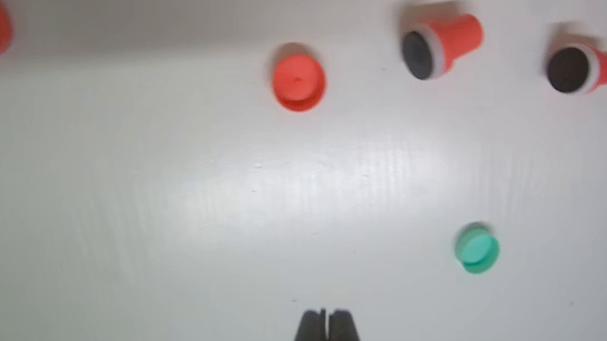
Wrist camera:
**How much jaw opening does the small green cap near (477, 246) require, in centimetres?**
roughly 2.5 cm

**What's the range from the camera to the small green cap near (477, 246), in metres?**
0.234 m from the camera.

